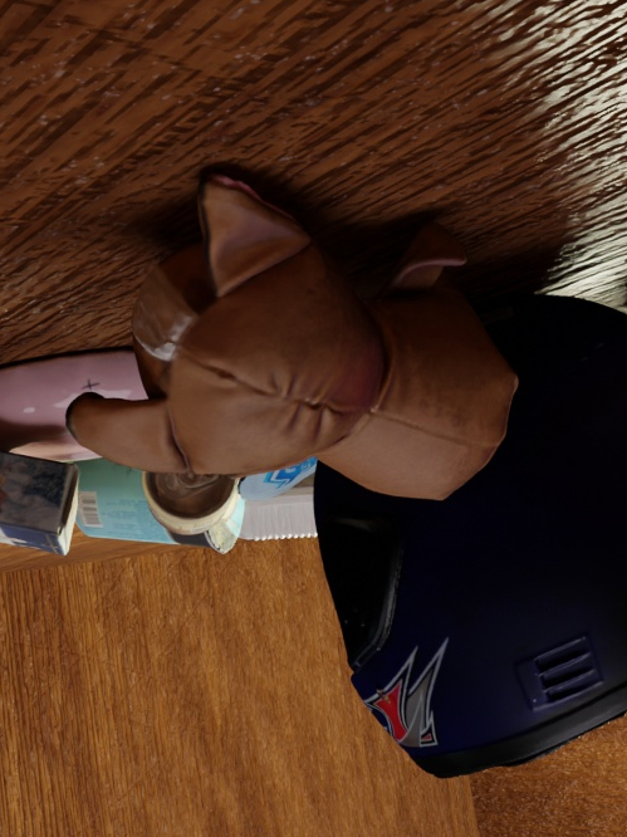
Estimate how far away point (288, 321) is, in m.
0.423
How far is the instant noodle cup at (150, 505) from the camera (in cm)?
93.6
